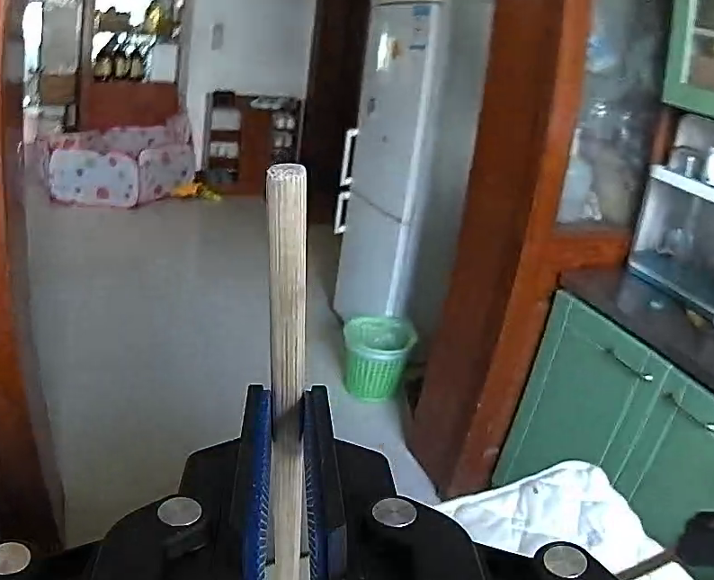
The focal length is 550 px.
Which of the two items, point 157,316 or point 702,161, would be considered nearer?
point 702,161

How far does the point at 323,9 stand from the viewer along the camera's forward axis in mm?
3911

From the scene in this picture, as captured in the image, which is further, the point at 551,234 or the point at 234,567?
the point at 551,234

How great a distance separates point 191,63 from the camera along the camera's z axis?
3.914 meters

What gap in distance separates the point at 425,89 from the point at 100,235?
7.391 ft

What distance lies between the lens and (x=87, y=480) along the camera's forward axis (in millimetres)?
1432

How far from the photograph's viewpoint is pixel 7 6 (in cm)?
64.4

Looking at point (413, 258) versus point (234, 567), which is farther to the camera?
point (413, 258)

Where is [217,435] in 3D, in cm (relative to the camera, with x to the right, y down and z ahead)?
(-45.0, 48.3, 174.3)

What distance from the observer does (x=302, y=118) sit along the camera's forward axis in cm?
426.1

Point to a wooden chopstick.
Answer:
(286, 293)

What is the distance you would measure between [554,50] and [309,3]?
3499 mm

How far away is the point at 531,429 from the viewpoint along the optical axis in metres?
1.455

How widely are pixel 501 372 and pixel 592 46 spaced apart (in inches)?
33.83

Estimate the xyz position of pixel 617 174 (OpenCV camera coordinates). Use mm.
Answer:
(735, -308, 1410)

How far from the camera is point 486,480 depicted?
1624 mm

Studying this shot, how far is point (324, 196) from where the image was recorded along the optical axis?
4164 millimetres

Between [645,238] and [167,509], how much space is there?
1595mm
